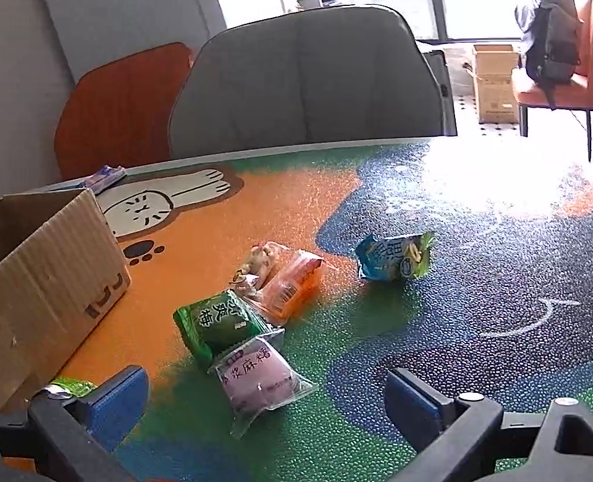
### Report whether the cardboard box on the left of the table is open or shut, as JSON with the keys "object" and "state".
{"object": "cardboard box", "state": "open"}

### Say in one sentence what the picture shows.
A robot gripper faces a handful of wrapped snacks scattered on a brightly patterned table, with a cardboard box to the left and chairs behind.

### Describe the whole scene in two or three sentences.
Several small wrapped snacks in green, pink, orange and blue packaging lie on a table with a colourful, textured surface that includes a cartoon animal design. A cardboard box stands at the left, and two gripper fingers with blue pads reach in from the bottom edge. Behind the table are grey and orange chairs, with another cardboard box and a dark backpack on a chair further back.

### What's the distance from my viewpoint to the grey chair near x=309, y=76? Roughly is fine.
29 inches

